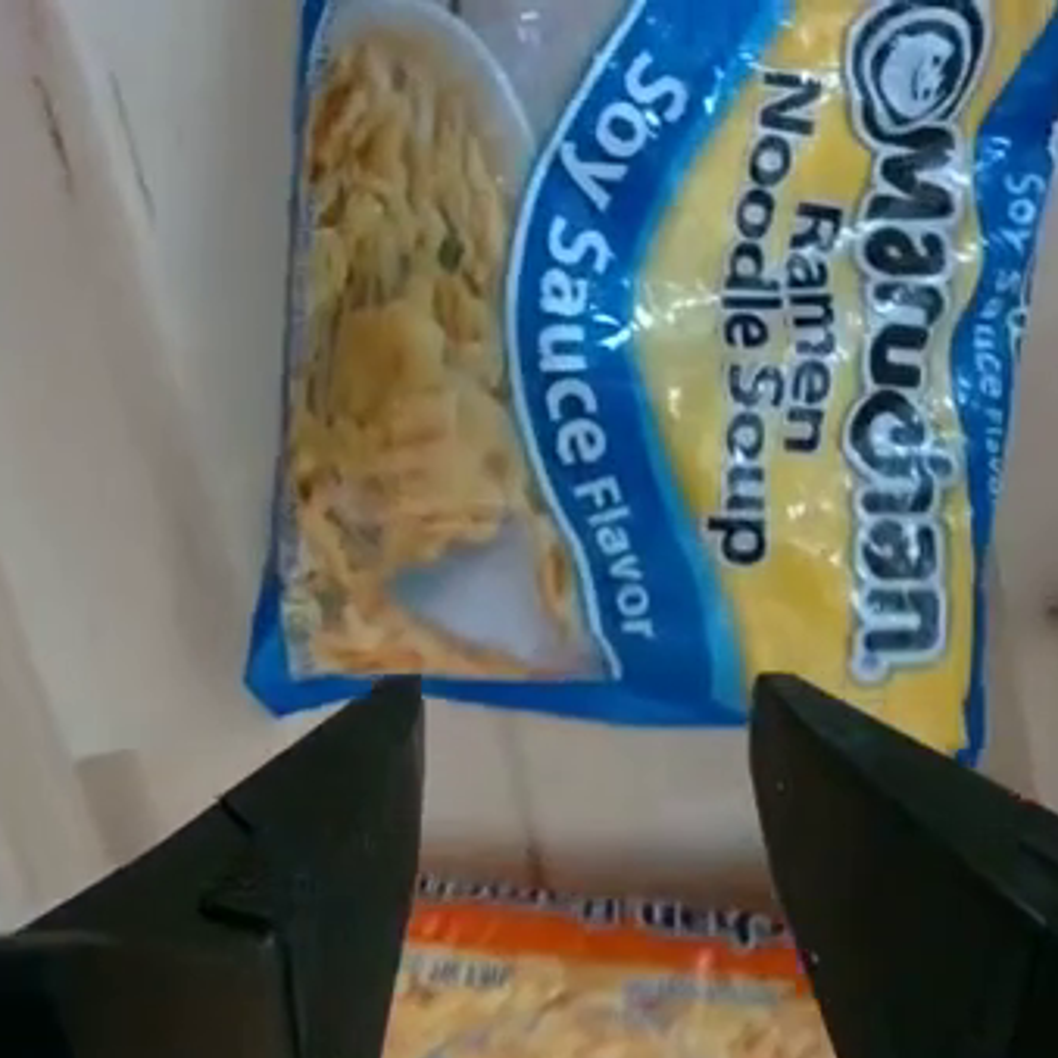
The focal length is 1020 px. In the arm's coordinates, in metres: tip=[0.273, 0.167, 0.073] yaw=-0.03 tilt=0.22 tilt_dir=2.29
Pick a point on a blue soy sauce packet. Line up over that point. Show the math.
Blue soy sauce packet: at (650, 344)
Spot straight below the gripper: (630, 632)
Error right in the image ≈ 0.002 m
Error up in the image ≈ 0.041 m
Image right, in the arm's axes = (cos(yaw), sin(yaw)) = (cos(-0.03), sin(-0.03)) = (1.000, -0.030)
Image up, in the arm's axes = (-sin(yaw), cos(yaw)) = (0.030, 1.000)
Move = error right * image right + error up * image up = 0.002 * (1.000, -0.030) + 0.041 * (0.030, 1.000) = (0.003, 0.041) m
Target = tip + move = (0.273, 0.167) + (0.003, 0.041) = (0.276, 0.208) m
Length of the move = sqrt(0.003^2 + 0.041^2) = 0.041 m
Lined up to begin with (within 0.02 m)? 0.041 >= 0.02, so no
